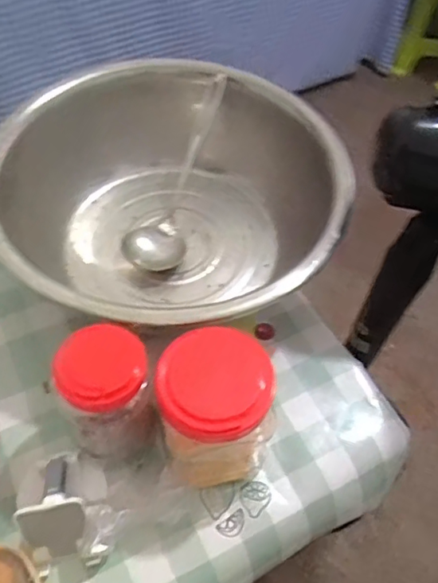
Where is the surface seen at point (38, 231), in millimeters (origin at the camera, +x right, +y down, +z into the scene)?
(-244, -82, 749)

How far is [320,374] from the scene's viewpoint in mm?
699

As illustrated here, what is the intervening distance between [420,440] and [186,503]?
3.001 ft

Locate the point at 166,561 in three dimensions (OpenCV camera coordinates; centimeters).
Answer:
(-5.7, 29.0, 58.8)

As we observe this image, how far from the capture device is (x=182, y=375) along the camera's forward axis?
0.523 m

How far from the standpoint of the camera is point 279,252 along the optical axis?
32.03 inches

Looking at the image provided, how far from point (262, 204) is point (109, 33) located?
4.106ft

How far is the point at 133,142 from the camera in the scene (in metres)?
0.806

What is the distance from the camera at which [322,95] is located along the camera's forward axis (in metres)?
2.062

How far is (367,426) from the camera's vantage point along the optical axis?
26.03 inches

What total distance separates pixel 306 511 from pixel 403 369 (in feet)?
3.101

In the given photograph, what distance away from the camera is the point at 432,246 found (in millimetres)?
694

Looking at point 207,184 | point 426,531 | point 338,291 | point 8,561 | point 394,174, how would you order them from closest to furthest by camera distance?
point 8,561
point 394,174
point 207,184
point 426,531
point 338,291

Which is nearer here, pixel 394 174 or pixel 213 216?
pixel 394 174

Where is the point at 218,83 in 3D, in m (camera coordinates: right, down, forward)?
(0.000, -0.311, 0.822)

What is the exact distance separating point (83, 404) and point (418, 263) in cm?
46.7

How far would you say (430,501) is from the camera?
127.6cm

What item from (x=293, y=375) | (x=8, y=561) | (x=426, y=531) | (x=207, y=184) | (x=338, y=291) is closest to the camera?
(x=8, y=561)

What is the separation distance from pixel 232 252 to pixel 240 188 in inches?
4.24

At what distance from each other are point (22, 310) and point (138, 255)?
17.8cm

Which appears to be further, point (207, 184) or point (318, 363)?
point (207, 184)

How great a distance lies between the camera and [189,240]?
82.6 cm
